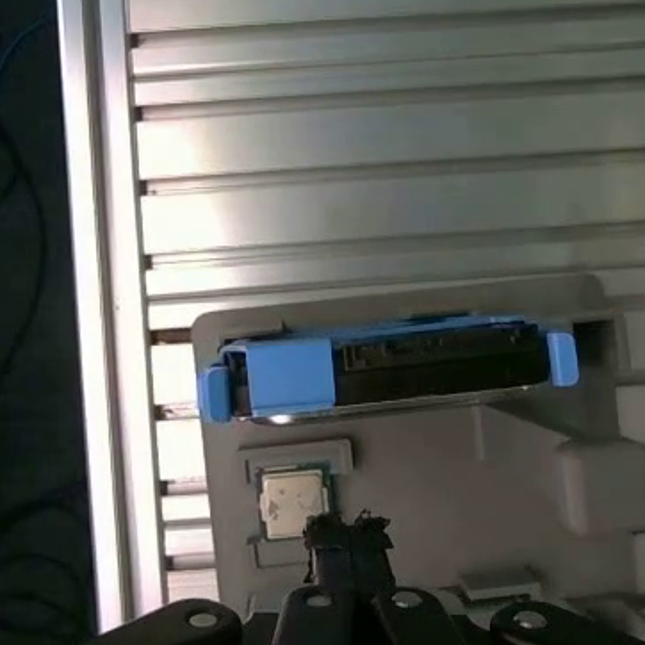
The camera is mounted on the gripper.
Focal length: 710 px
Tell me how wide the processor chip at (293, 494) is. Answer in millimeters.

34 mm.

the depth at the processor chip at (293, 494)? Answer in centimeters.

35 cm.

